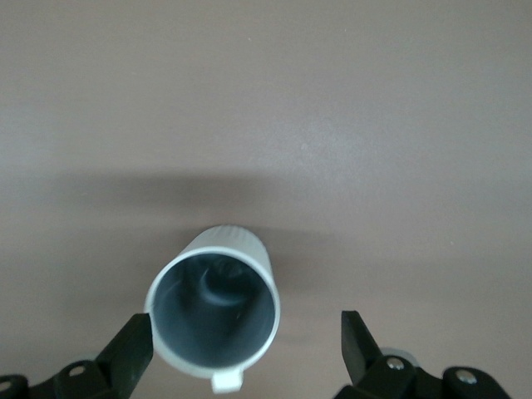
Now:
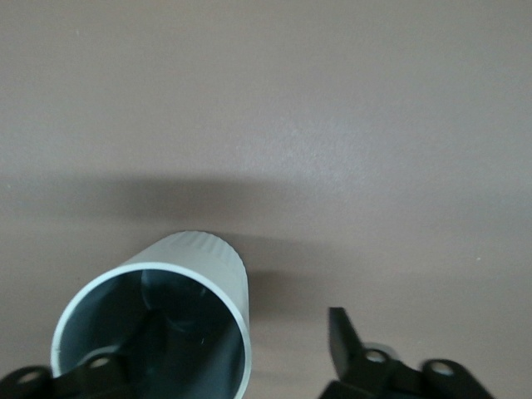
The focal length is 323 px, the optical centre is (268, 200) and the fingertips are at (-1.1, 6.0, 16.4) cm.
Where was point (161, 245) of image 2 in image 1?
[209, 236]
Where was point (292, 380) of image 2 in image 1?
[302, 340]
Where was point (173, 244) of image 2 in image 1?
[217, 235]
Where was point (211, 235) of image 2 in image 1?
[241, 228]
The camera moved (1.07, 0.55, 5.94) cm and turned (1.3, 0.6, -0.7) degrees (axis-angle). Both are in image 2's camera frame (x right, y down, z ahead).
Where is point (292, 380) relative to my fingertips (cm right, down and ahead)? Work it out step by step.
In image 1: (302, 340)
Lens distortion: small
With the camera's turn undone = (302, 340) rotated by (-1.3, -0.6, 0.7) degrees = (297, 349)
Parallax in y = 349 - 380 = -31 px
Pixels from centre = 349 - 200 = 149 px
Depth = (focal length × move down - pixels from centre × move ahead) / parallax = (323 × 0.55 - 149 × 5.94) / (-31) = (177.65 - 885.06) / (-31) = -707.41 / (-31) = 22.8 cm
Right of the camera = (x - centre x) × depth / focal length = (292 - 268) × 22.8 / 323 = 1.7 cm
Down from the camera = (y - centre y) × depth / focal length = (380 - 200) × 22.8 / 323 = 12.7 cm
From the fingertips = (right, down, depth) - fingertips = (1.7, 12.7, 22.8) - (-1.1, 6.0, 16.4) = (2.8, 6.7, 6.4) cm
If I closed now, would that point be between the fingertips? no
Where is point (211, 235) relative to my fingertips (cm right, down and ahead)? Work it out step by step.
In image 1: (241, 228)
Lens distortion: small
With the camera's turn undone = (241, 228) rotated by (-1.3, -0.6, 0.7) degrees = (237, 235)
Parallax in x = 237 - 211 = 26 px
Pixels from centre = 237 - 268 = -31 px
Depth = (focal length × move right - pixels from centre × move ahead) / parallax = (323 × 1.07 - (-31) × 5.94) / 26 = (345.61 - (-184.14)) / 26 = 529.75 / 26 = 20.4 cm
Right of the camera = (x - centre x) × depth / focal length = (211 - 268) × 20.4 / 323 = -3.6 cm
Down from the camera = (y - centre y) × depth / focal length = (235 - 200) × 20.4 / 323 = 2.2 cm
From the fingertips = (right, down, depth) - fingertips = (-3.6, 2.2, 20.4) - (-1.1, 6.0, 16.4) = (-2.5, -3.8, 4.0) cm
If I closed now, would that point be between the fingertips? no
